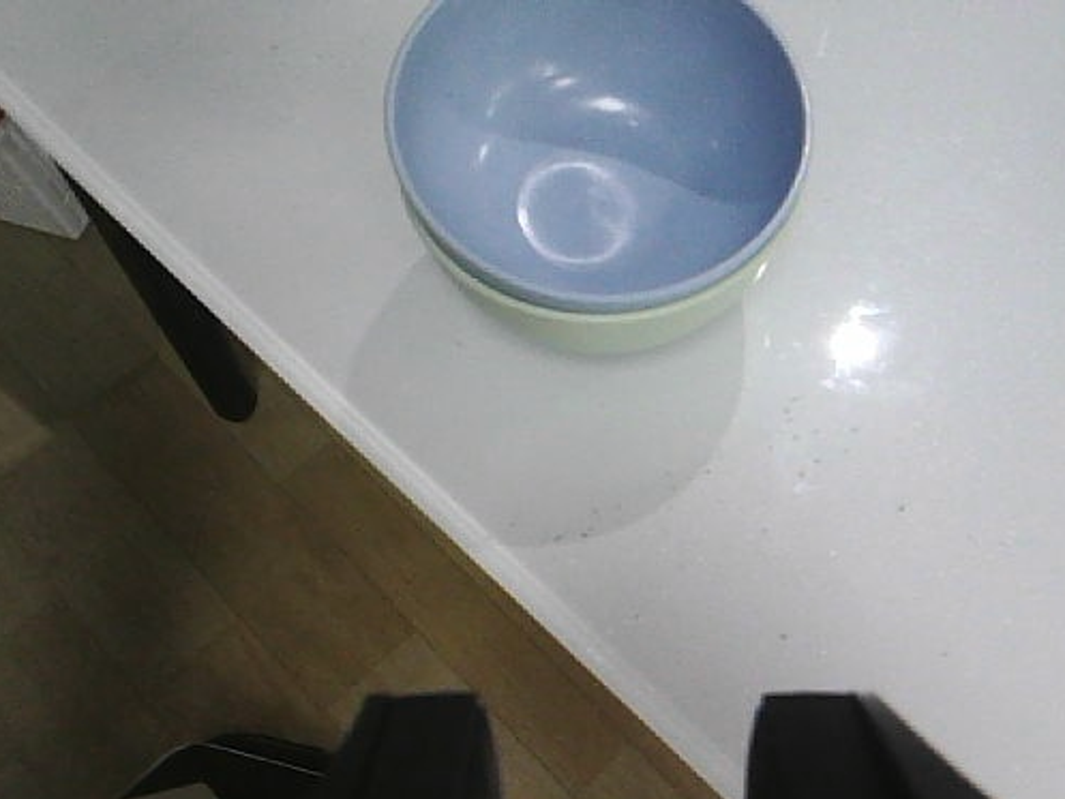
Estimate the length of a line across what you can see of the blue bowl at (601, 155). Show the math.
Real size: about 13.0 cm
Edge pixels: (393, 156), (806, 156)
Size in pixels = 806 - 393 = 413 px
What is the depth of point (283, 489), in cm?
122.2
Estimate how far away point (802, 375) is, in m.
0.381
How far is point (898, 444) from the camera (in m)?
0.369
